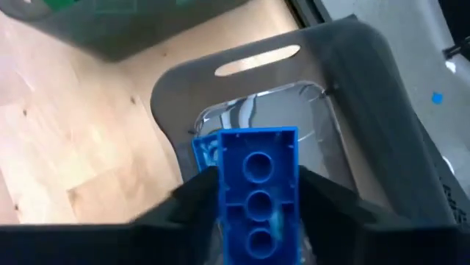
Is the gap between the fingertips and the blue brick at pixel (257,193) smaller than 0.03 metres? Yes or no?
Yes
